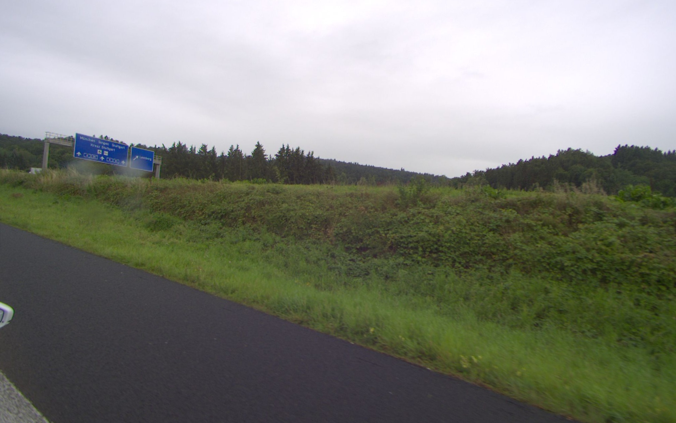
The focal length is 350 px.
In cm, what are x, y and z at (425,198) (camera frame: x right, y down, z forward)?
(275, -70, 1119)

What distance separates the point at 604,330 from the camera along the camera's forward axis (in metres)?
5.98

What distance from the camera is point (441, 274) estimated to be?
8.07 metres

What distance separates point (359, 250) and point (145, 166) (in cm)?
7294

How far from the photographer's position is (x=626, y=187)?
12.1 meters

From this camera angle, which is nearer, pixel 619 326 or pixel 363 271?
pixel 619 326

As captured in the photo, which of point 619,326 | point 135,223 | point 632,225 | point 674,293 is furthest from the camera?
point 135,223

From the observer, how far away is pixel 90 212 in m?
16.2

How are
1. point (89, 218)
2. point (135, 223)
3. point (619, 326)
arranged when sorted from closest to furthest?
point (619, 326), point (135, 223), point (89, 218)

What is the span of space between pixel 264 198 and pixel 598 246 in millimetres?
10025

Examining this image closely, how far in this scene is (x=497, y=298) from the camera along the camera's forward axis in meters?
7.05

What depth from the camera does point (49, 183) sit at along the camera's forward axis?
22.2m

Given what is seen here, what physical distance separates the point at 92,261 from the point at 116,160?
69106 millimetres

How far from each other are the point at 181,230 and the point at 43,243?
4.30 metres

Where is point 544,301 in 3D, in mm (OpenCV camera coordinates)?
(3941, 1490, 6677)

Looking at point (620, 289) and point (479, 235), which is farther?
point (479, 235)

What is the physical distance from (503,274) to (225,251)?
7.61 metres

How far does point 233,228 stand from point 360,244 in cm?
510

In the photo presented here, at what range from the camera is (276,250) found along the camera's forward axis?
10.3 meters

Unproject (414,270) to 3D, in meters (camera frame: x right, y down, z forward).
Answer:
(1.83, 1.16, 8.54)

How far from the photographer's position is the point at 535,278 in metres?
7.48

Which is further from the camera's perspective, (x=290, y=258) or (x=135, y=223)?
(x=135, y=223)

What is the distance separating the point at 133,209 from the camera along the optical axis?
16369mm
